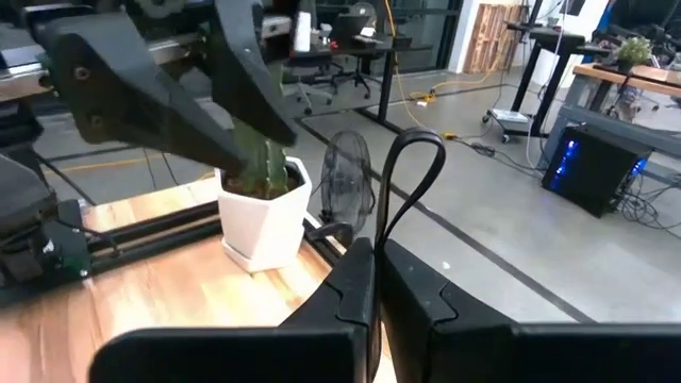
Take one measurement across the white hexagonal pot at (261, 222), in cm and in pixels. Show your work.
True span ≈ 12.3 cm
Edge pixels: (220, 219), (306, 210)
Span in the image = √((306 - 220)² + (219 - 210)²) = 86 px
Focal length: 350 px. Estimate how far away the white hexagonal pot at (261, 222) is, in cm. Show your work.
Distance = focal length × true span / span in the image = 350 × 12.3 / 86 = 50.1 cm
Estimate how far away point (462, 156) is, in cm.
293.6
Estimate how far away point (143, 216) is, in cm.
59.9
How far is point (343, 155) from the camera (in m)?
1.722
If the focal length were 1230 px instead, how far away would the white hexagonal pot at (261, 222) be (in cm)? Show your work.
Distance = focal length × true span / span in the image = 1230 × 12.3 / 86 = 175.9 cm
